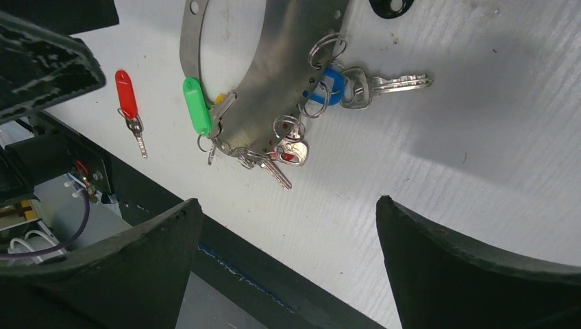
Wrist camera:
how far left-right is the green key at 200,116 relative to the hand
Left: 2.9 inches
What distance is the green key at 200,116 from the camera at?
9.6 inches
